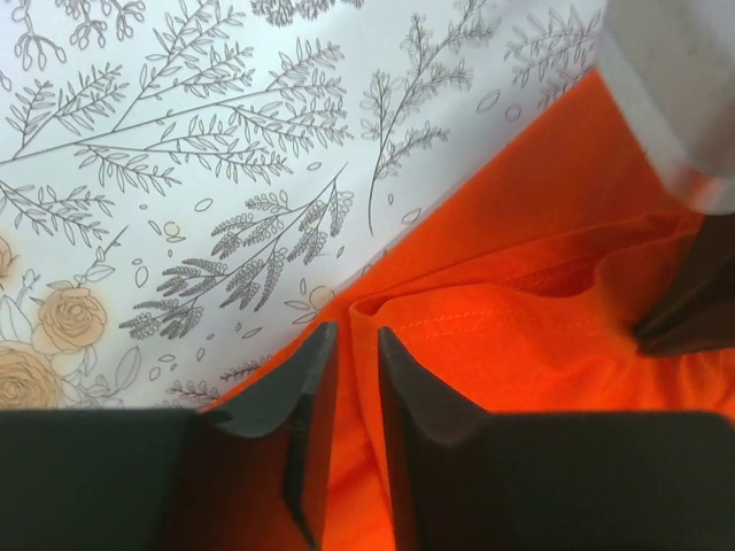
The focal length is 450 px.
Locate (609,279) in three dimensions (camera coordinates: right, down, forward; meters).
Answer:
(0.099, 0.000, 0.177)

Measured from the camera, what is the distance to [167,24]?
0.170 metres

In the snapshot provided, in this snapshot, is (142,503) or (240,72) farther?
(240,72)

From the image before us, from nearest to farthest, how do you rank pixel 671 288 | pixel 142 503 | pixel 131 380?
pixel 142 503
pixel 671 288
pixel 131 380

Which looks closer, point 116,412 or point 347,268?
point 116,412

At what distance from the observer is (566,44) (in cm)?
17.9

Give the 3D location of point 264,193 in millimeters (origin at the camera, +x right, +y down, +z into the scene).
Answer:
(-38, -35, 182)

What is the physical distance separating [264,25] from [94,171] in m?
0.088

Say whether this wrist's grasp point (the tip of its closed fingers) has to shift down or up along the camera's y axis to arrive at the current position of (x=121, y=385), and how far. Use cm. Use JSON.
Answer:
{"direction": "down", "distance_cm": 2.7}

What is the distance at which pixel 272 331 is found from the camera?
7.53 inches

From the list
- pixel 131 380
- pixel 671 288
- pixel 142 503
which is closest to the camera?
pixel 142 503

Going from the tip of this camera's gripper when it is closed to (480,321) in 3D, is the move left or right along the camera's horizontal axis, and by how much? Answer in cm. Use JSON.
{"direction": "right", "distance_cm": 5.1}

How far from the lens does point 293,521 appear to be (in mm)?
46

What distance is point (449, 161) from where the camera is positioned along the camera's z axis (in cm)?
18.4

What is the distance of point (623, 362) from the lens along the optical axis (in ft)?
0.607

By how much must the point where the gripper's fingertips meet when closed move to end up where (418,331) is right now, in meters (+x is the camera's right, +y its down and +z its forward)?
(0.026, 0.003, 0.032)

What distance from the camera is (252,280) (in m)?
0.187

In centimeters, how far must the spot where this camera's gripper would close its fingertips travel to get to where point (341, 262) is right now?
4.7

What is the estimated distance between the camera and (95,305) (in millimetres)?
185

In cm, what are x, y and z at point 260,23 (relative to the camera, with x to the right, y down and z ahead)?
(-3.8, -9.9, 17.2)

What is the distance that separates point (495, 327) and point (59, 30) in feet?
0.671

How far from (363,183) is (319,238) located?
0.094 feet

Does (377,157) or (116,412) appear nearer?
(116,412)

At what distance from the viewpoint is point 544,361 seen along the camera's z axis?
0.186 meters

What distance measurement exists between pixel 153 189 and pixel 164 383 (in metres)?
0.082

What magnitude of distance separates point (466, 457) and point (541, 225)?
0.549ft

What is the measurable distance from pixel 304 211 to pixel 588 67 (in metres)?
0.130
